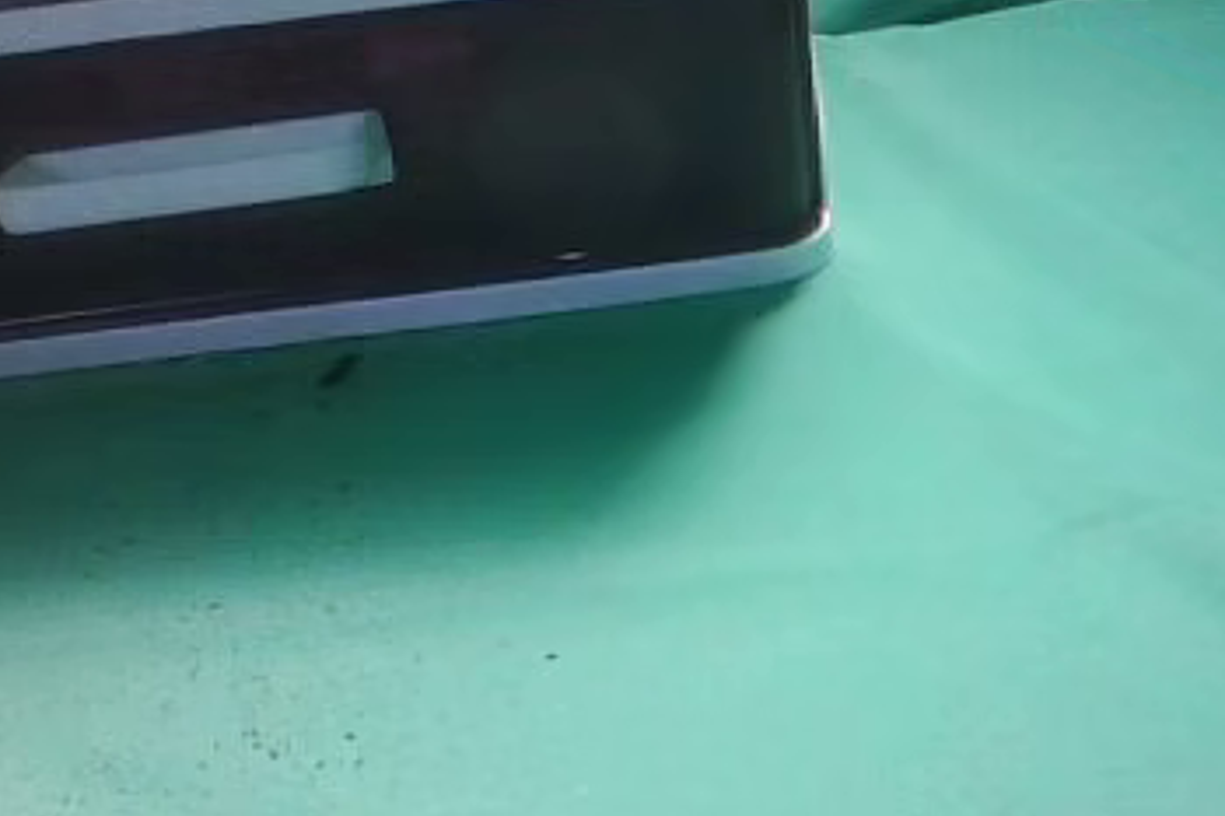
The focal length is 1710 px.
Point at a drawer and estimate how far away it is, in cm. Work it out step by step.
Pixel: (607, 141)
Edges: (236, 34), (276, 340)
Span in the image = √((276 - 236)² + (340 - 34)²) = 309 px
True span ≈ 8.4 cm
Depth = focal length × true span / span in the image = 1710 × 8.4 / 309 = 46.5 cm
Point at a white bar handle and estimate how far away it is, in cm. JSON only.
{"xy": [316, 155], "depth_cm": 43.8}
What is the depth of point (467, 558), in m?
0.395
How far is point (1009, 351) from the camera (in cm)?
44.2
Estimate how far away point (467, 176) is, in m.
0.471
